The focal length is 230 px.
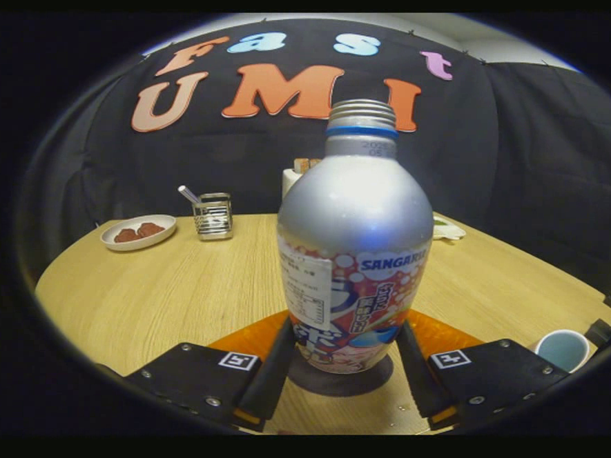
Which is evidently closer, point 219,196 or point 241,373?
point 241,373

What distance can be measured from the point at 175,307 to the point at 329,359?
215 mm

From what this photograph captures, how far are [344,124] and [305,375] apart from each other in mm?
190

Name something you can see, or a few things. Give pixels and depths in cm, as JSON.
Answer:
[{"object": "bottle", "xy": [353, 252], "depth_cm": 7.0}]

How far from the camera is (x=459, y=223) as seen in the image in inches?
22.61

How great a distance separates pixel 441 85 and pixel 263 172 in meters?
0.722

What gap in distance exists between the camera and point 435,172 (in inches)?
26.33

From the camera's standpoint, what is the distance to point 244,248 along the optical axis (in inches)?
15.91

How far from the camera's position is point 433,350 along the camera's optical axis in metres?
0.073

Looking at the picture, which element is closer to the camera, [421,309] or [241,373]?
[241,373]

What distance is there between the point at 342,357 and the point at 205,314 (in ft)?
0.615

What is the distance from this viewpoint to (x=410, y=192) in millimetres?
77

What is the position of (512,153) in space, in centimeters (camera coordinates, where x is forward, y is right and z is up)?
(53.5, 76.5, 34.5)

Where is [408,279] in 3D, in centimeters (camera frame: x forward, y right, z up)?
(7.9, 4.0, -2.3)

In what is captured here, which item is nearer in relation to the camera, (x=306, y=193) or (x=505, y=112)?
(x=306, y=193)

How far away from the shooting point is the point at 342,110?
3.23 inches

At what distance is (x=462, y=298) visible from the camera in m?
0.239

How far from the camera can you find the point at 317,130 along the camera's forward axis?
1.993ft
